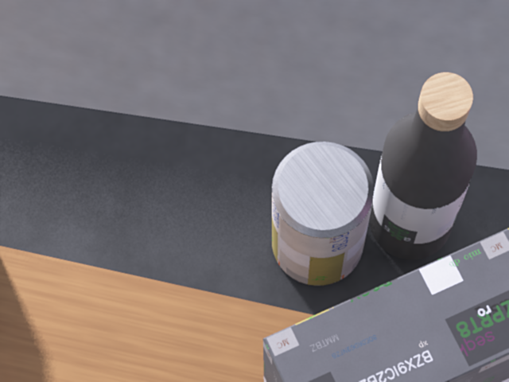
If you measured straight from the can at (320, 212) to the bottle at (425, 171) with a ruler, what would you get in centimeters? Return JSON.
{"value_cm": 8}

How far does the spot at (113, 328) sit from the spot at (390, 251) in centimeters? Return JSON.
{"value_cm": 21}

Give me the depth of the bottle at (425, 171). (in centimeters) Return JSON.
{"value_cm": 90}

